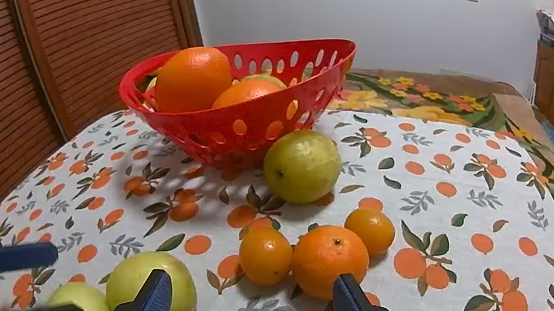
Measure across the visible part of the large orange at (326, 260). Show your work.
Real span ≈ 4.5 cm
Edge pixels: (295, 280), (361, 240)
Span in the image = √((361 − 295)² + (280 − 240)²) = 77 px
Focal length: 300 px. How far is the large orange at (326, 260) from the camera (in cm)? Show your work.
Distance from the camera = focal length × real span / span in the image = 300 × 4.5 / 77 = 17.5 cm
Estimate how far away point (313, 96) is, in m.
0.221
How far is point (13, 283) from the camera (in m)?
0.222
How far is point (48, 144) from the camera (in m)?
0.770
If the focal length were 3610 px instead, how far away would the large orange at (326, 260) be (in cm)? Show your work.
Distance from the camera = focal length × real span / span in the image = 3610 × 4.5 / 77 = 211.0 cm
